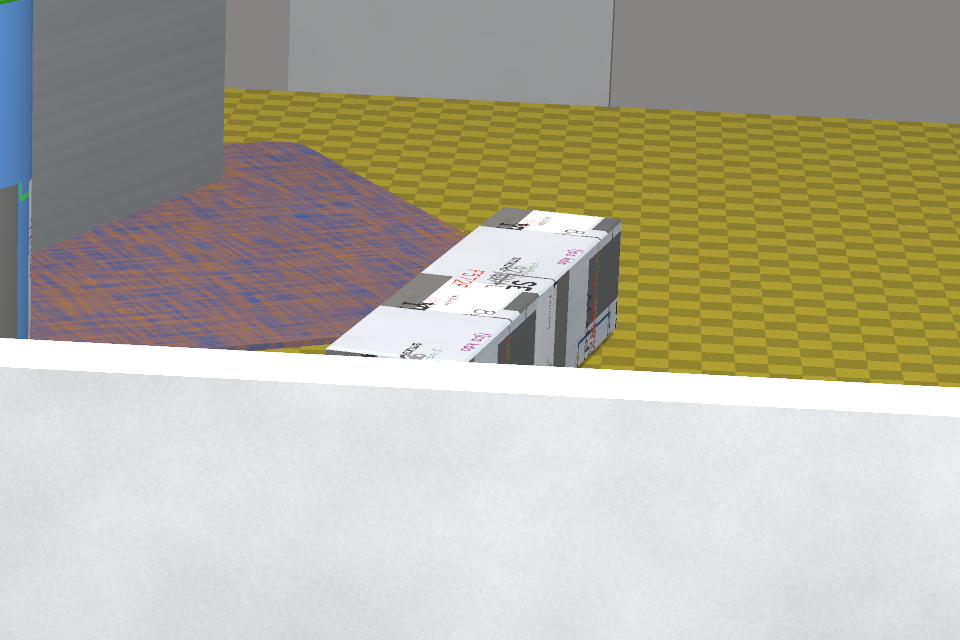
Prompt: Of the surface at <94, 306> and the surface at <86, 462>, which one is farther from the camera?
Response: the surface at <94, 306>

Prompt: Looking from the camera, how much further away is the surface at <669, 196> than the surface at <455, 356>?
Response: approximately 0.38 m

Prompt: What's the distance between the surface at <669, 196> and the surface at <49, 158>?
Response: approximately 0.26 m

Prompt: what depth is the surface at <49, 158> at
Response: approximately 1.26 m

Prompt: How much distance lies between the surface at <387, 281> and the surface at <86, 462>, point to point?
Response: approximately 0.55 m

